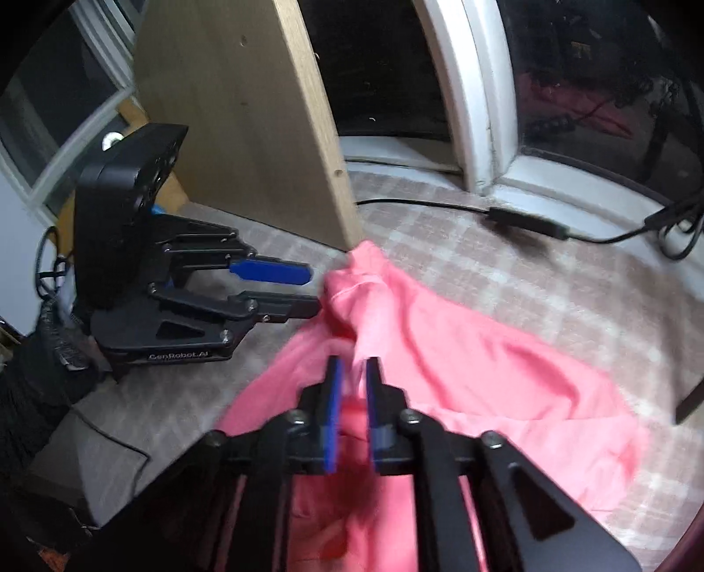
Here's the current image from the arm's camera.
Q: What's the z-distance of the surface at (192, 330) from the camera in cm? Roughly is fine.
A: 14 cm
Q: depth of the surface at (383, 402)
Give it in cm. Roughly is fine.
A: 9 cm
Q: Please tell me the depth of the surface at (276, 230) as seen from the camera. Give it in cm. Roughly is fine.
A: 31 cm
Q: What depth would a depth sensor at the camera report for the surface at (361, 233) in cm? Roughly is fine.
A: 24 cm
